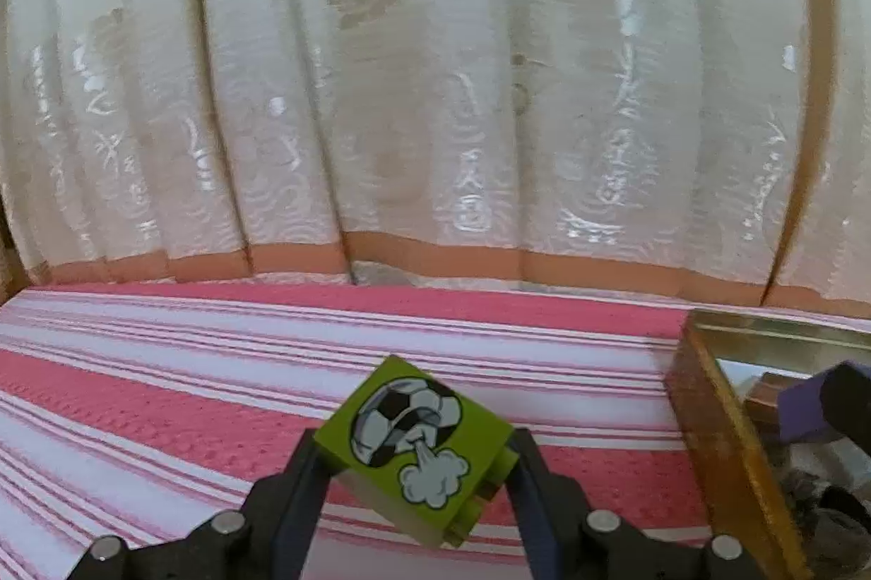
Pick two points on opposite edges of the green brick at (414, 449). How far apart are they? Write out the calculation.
Actual size ≈ 4.3 cm
Edge pixels: (343, 403), (490, 500)
Apparent size = √((490 - 343)² + (500 - 403)²) = 176 px
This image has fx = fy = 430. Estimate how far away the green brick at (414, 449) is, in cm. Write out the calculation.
Depth = focal length × actual size / apparent size = 430 × 4.3 / 176 = 10.5 cm
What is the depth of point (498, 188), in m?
0.322
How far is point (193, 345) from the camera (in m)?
0.301
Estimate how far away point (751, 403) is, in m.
0.182
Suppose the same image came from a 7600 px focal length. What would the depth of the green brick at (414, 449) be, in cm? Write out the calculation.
Depth = focal length × actual size / apparent size = 7600 × 4.3 / 176 = 185.7 cm
